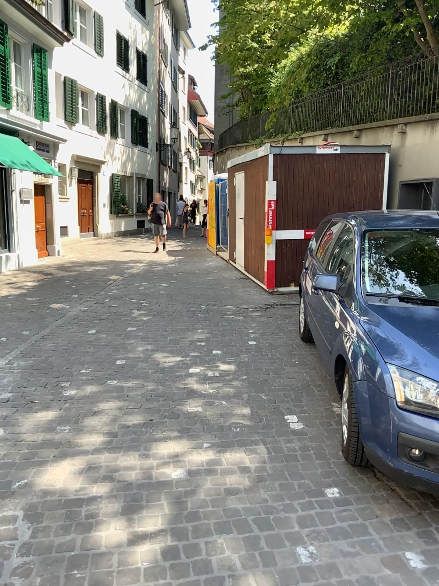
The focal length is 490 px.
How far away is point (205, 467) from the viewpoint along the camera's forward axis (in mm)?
2871

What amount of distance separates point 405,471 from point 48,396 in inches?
111

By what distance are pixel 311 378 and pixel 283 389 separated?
39 cm

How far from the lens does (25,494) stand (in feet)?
8.60

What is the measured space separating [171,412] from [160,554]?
1.51 metres

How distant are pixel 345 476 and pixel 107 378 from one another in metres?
2.40

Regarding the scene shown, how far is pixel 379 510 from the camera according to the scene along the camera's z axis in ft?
8.10

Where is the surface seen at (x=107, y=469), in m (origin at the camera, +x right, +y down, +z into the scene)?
(-0.66, 1.04, 2.85)

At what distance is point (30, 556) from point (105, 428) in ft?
4.10

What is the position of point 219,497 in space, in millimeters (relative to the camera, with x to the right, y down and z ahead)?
(-5, 1088, 2580)

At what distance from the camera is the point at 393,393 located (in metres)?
2.37

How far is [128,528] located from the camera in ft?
7.65

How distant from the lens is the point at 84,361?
486 cm

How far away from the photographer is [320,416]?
3557 mm

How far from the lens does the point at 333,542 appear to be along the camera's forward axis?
7.40ft

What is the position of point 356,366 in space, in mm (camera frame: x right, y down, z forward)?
(714, 393, 2553)

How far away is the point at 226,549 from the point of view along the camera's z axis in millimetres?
2201
